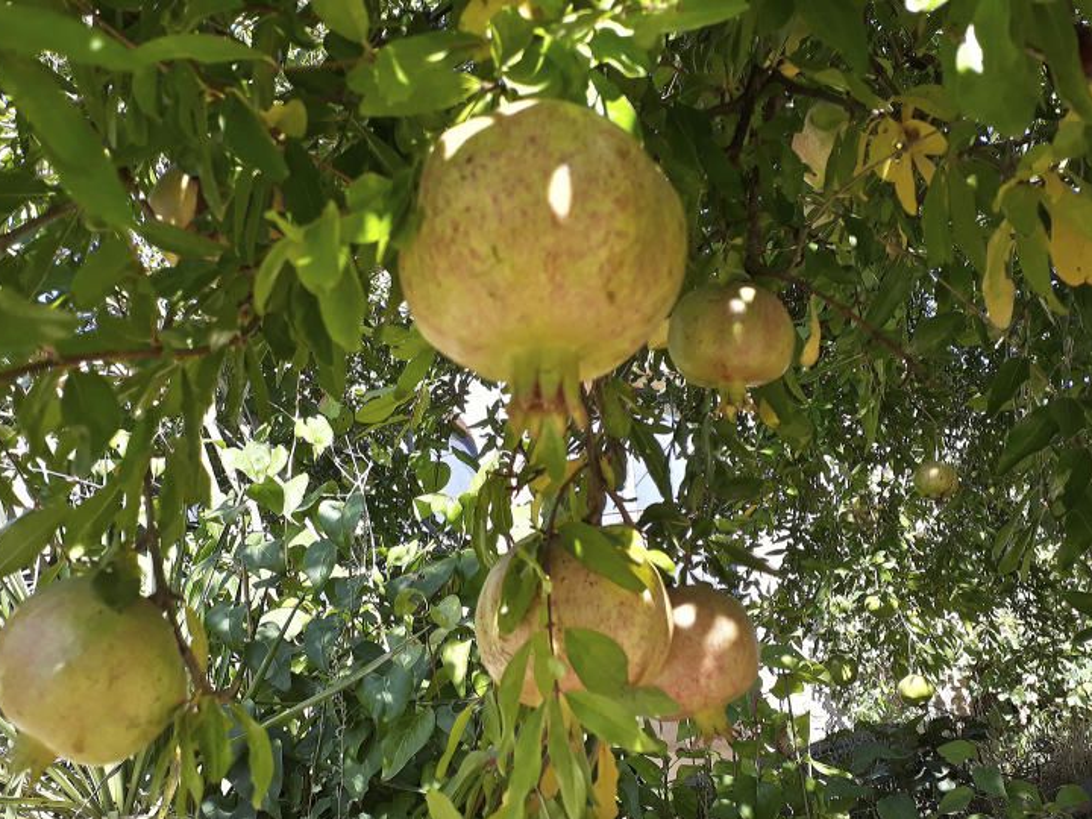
**Which has the larger depth value, the pomegranate seen at [542, 252] or the spot at pixel [44, 618]?**
the spot at pixel [44, 618]

**From the camera, how far is the yellowing leaf seen at [1076, 234], in cm?**
approx. 60.4 centimetres

**Let me know the depth of the spot at pixel [490, 314]. (in cm)**
approx. 42.6 centimetres

